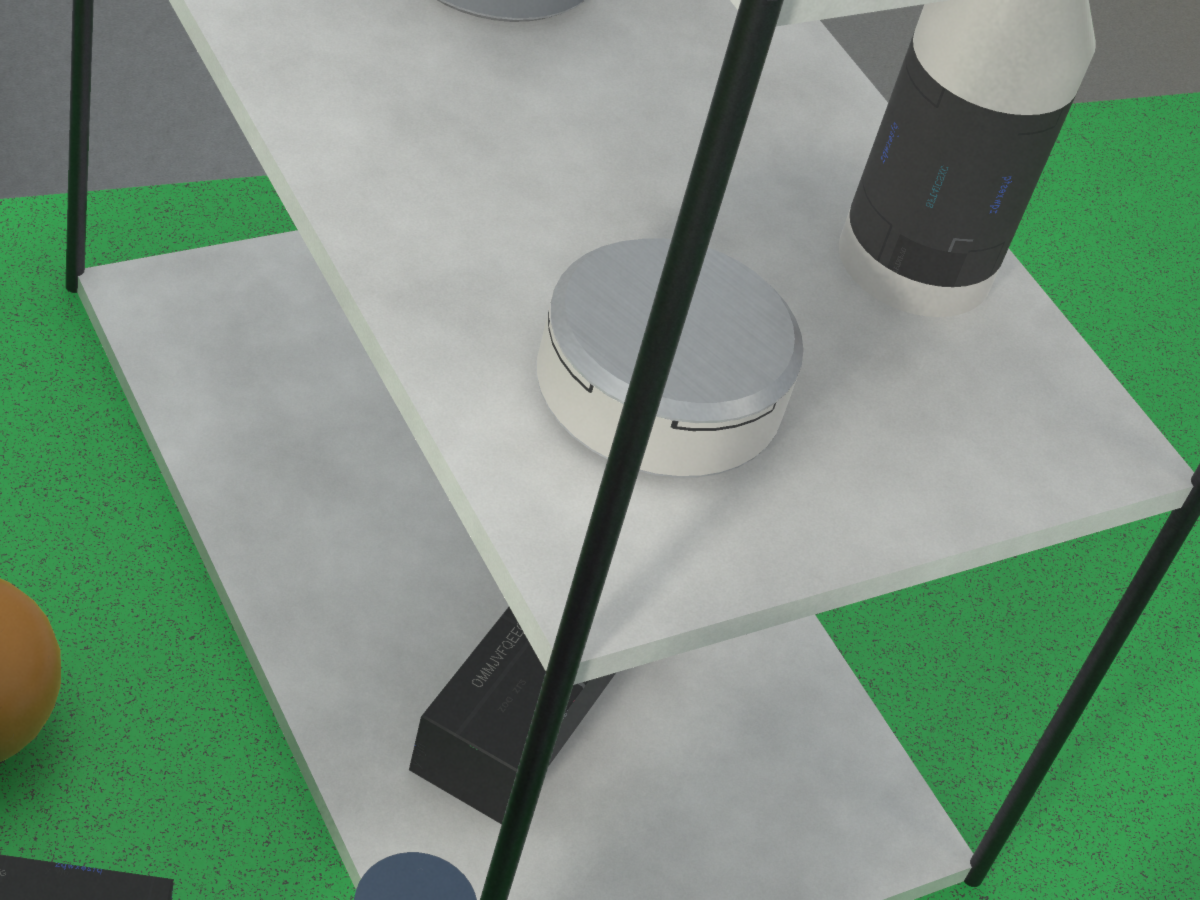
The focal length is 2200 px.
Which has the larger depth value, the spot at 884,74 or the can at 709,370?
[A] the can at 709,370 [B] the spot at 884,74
[B]
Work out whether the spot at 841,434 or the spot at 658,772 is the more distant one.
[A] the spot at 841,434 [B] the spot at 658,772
[B]
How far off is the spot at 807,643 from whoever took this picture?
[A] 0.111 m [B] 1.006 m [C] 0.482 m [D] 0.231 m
[B]
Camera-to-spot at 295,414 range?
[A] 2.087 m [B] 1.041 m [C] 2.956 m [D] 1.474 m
[B]
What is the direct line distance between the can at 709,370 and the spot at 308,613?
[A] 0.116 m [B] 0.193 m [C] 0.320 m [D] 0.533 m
[C]
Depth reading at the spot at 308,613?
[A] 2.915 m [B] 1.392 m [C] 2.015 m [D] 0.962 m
[D]
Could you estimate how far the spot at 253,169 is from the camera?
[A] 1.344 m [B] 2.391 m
[B]
